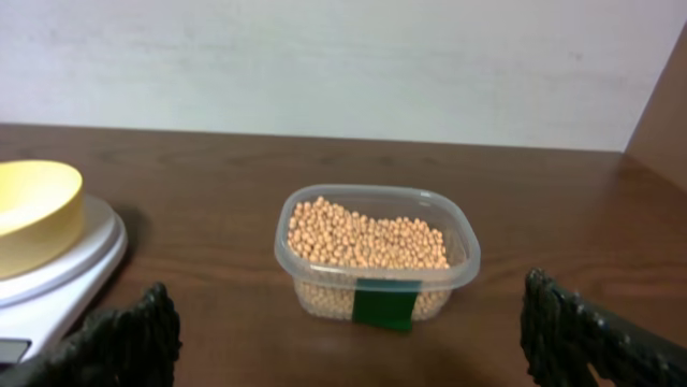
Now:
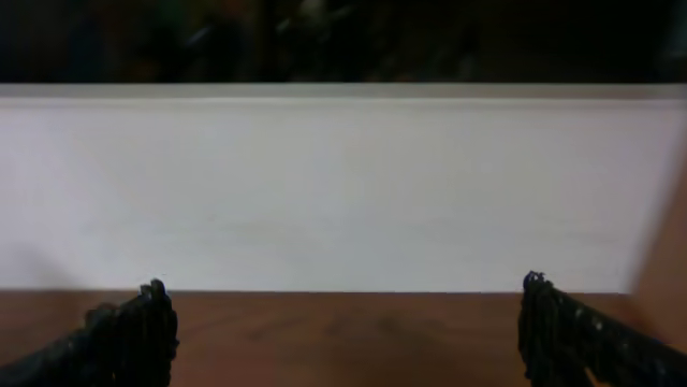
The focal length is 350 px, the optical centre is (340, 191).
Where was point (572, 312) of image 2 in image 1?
on the gripper
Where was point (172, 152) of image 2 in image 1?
out of view
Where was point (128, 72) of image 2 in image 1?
out of view
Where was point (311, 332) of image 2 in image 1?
[291, 159]
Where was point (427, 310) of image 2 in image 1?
[417, 153]
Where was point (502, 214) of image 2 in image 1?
[506, 47]
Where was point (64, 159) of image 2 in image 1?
out of view
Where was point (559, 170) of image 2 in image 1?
out of view
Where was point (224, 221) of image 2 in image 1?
[199, 31]
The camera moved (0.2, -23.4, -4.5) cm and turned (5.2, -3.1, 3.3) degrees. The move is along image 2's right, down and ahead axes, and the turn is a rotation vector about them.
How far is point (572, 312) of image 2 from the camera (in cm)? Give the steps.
Same point in image 1: it moves with the camera, so can't triangulate
Depth by eye ≈ 7.3 cm
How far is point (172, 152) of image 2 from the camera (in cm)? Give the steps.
Same point in image 1: out of view, so can't triangulate
Depth by eye ≈ 54.7 cm
